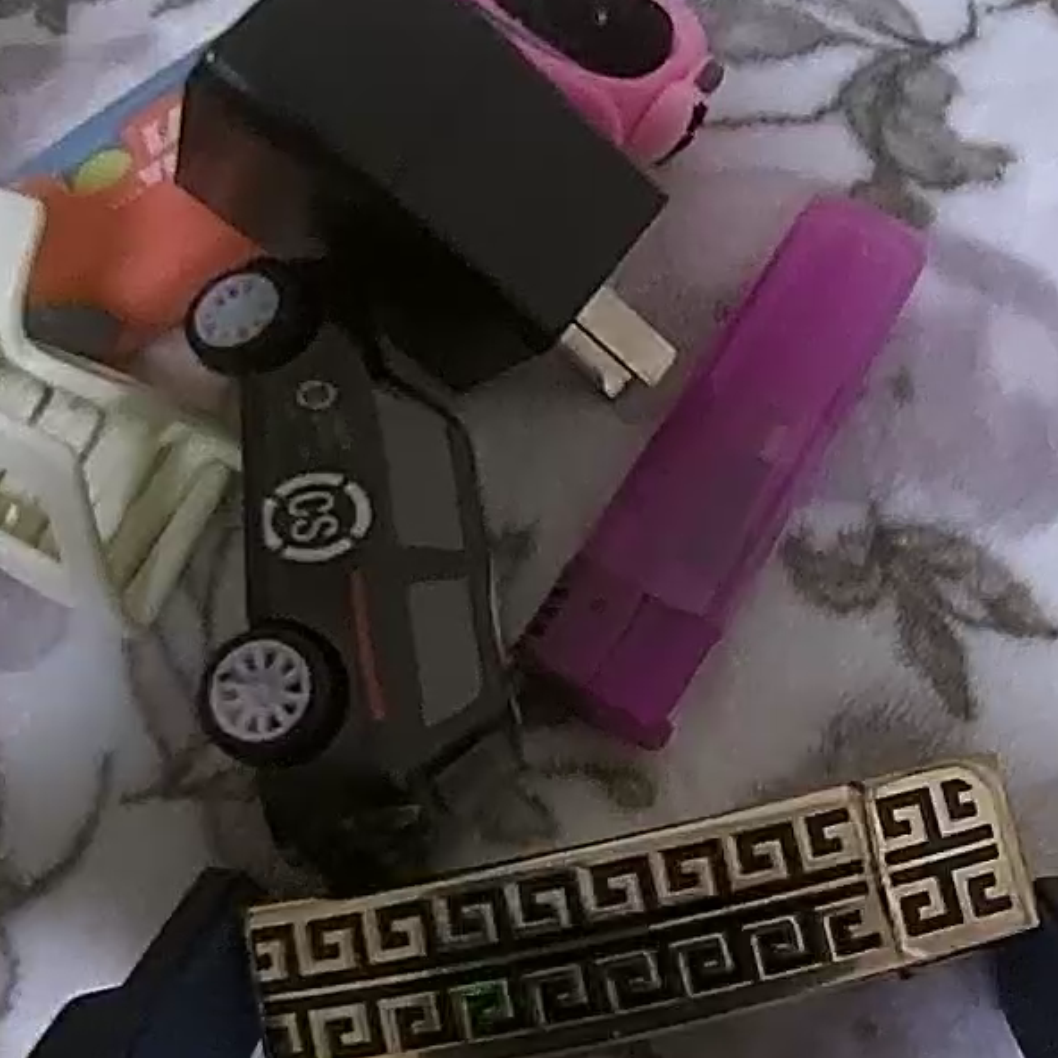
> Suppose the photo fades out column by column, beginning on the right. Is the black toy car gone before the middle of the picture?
no
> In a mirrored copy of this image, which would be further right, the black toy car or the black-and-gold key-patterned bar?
the black toy car
